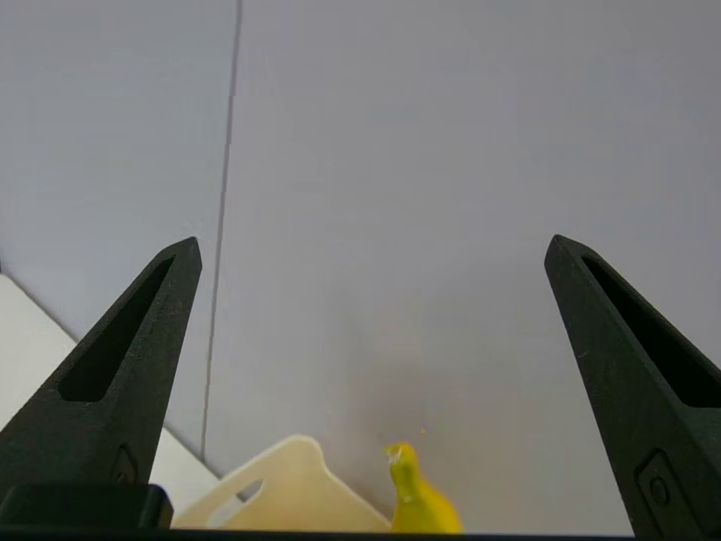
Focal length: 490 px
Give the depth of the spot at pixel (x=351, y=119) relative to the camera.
The range from the camera to the spot at pixel (x=351, y=119) is 9.1 inches.
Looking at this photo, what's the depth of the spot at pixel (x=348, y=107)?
The photo places the spot at pixel (x=348, y=107) at a depth of 9.1 inches.
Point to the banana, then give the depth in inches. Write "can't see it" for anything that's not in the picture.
(x=420, y=503), 9.3 inches
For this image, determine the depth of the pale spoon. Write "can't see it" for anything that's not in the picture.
can't see it
